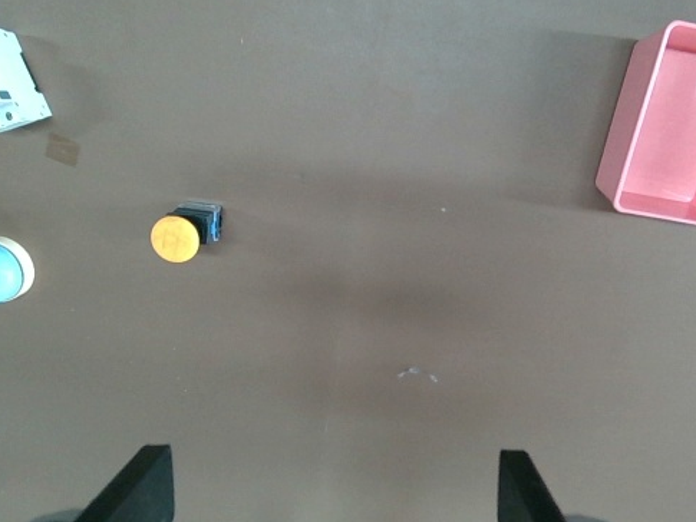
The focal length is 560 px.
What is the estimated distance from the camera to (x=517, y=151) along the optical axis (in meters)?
0.491

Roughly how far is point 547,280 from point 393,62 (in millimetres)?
249

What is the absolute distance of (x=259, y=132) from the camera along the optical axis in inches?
19.83

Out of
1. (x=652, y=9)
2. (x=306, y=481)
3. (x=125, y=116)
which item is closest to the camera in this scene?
(x=652, y=9)

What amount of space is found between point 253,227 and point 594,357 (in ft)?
1.189

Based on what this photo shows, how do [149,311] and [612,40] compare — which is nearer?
[612,40]

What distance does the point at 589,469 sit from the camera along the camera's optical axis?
58.6cm

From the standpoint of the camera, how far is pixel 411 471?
0.602 metres

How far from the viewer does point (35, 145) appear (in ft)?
1.718

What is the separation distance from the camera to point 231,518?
638 millimetres

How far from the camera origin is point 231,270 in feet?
1.792

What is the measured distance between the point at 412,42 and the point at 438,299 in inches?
9.32

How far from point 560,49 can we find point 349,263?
0.873 ft

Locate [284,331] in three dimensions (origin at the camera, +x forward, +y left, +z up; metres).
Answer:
(0.562, 0.063, -0.071)

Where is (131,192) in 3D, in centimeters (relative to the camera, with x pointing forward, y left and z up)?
(53.1, 20.3, 6.4)

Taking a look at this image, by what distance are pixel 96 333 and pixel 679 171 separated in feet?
1.919

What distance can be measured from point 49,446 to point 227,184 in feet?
1.205

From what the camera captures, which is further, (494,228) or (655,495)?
(655,495)

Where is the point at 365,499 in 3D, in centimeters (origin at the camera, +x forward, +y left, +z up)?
(61.8, -2.0, -26.7)

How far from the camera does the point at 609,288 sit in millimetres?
523

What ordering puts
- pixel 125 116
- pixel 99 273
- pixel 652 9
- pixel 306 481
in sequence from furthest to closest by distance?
1. pixel 306 481
2. pixel 99 273
3. pixel 125 116
4. pixel 652 9

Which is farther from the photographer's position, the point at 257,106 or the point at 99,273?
the point at 99,273

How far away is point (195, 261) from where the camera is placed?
0.546 metres
